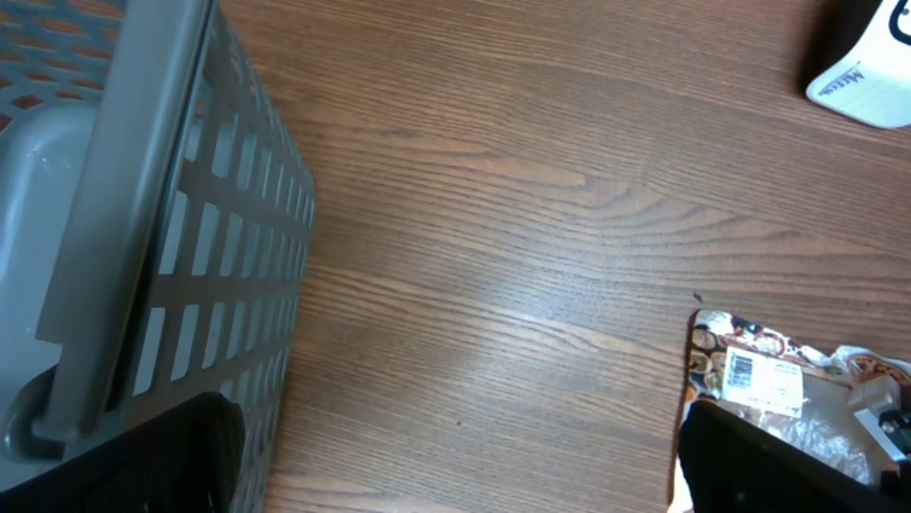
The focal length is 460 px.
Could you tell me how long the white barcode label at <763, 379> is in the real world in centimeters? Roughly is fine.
Roughly 7 centimeters.
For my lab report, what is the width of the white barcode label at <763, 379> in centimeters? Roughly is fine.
Roughly 4 centimeters.
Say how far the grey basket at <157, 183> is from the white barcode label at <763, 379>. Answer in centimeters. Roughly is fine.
Roughly 43 centimeters.
